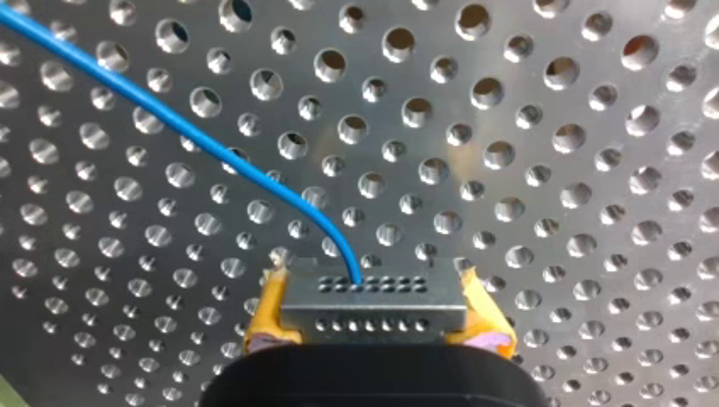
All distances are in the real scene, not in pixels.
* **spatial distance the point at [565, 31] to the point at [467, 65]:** 2.6 cm
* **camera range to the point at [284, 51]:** 14.3 cm
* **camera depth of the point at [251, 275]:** 19.0 cm
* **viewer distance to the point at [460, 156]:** 15.7 cm
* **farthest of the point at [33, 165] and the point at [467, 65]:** The point at [33, 165]
